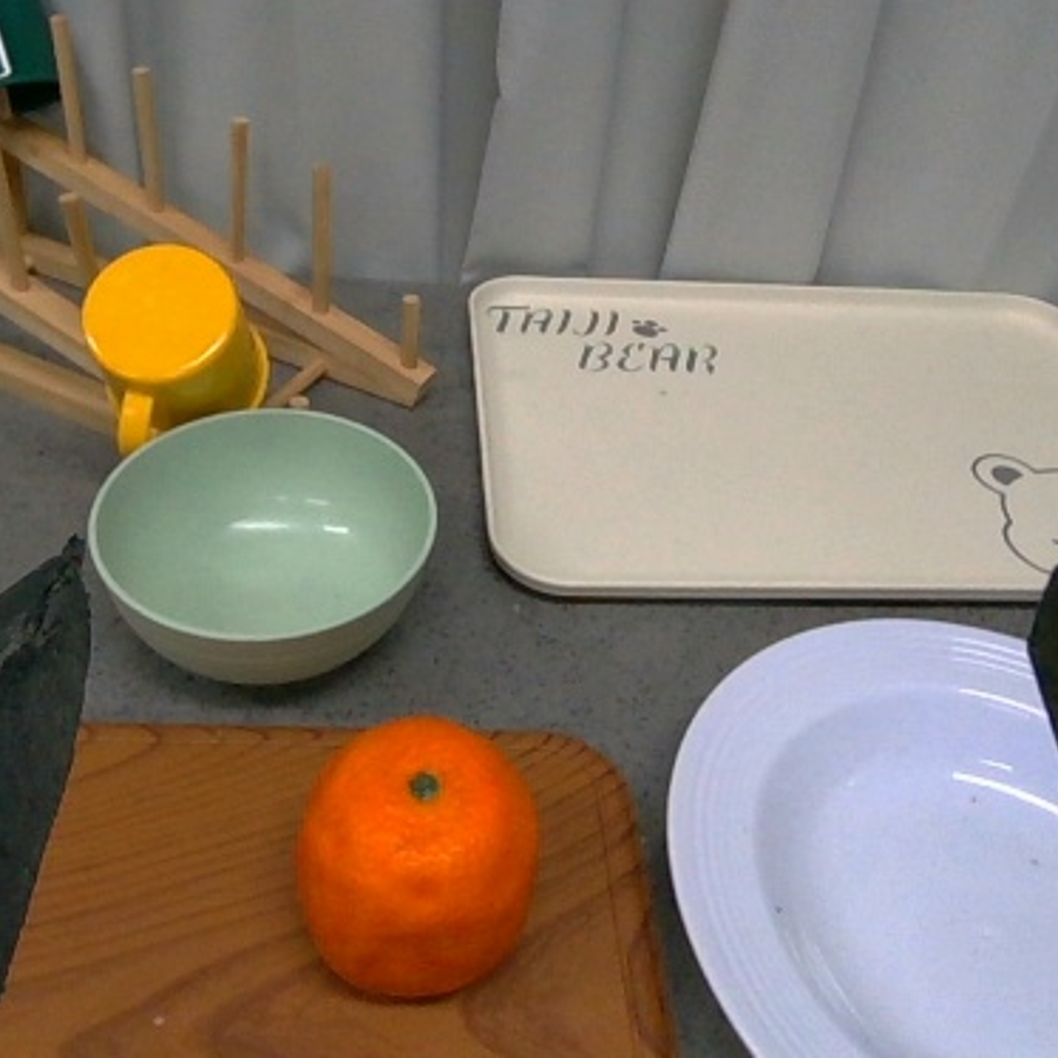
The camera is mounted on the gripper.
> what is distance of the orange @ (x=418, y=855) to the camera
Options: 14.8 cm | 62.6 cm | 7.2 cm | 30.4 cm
30.4 cm
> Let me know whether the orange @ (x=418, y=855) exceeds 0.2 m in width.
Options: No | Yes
No
